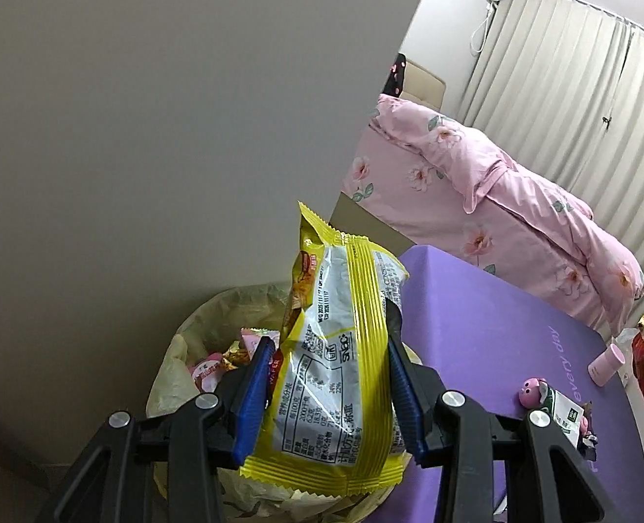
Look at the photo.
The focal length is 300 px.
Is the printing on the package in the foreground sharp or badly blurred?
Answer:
Fairly sharp
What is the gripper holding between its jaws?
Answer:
It is holding a yellow and white snack bag.
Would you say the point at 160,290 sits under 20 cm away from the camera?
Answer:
no
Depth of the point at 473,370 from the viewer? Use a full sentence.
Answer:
The camera sees the point at 473,370 at a depth of 30.0 cm.
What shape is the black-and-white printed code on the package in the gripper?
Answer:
The printed code is square.
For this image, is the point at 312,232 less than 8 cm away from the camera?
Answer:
no
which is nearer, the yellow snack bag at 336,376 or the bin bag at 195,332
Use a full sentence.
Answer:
When the yellow snack bag at 336,376 and the bin bag at 195,332 are compared by distance to the camera, the closer is the yellow snack bag.
